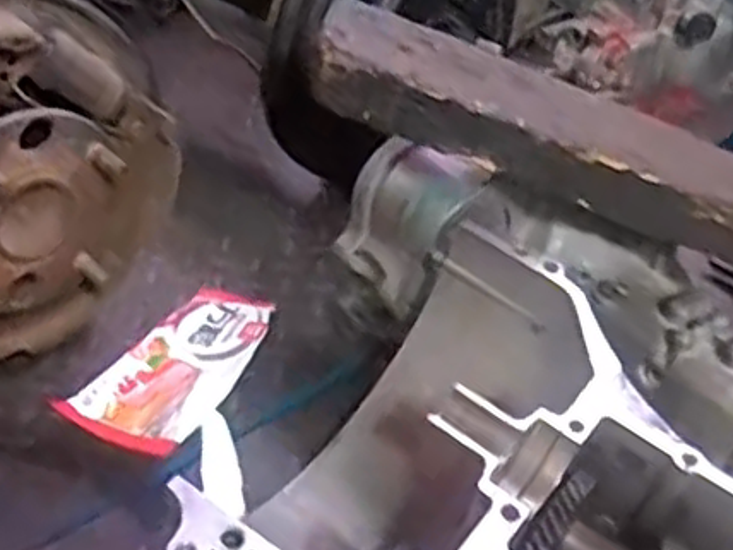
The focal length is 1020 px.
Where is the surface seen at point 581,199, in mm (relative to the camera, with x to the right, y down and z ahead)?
(134, -47, 649)

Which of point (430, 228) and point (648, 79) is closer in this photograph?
point (430, 228)

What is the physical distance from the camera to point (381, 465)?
653 millimetres

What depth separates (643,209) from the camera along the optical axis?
0.660m

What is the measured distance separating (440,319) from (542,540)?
0.598 ft

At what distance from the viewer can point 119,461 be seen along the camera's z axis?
643 millimetres

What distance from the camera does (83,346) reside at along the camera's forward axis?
2.463 ft

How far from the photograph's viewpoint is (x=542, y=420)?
0.539 m

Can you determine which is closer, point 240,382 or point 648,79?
point 240,382

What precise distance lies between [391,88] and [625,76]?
486 mm

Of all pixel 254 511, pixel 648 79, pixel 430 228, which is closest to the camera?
pixel 254 511

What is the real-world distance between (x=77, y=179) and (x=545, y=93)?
1.018 feet

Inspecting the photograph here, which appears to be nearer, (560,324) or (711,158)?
(560,324)

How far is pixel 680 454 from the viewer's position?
21.22 inches

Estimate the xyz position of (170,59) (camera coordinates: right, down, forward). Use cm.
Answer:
(-23.2, -25.5, 119.3)

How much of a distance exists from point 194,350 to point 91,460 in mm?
115

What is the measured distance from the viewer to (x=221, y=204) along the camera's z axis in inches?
39.38

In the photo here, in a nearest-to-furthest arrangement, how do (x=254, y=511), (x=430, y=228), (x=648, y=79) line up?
(x=254, y=511) → (x=430, y=228) → (x=648, y=79)

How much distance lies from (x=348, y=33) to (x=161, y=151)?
7.68 inches

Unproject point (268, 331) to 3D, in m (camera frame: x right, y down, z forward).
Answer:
(-0.072, 0.041, 0.746)

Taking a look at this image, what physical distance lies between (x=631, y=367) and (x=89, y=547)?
0.362m

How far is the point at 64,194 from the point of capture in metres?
0.646

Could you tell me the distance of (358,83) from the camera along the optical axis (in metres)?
0.594
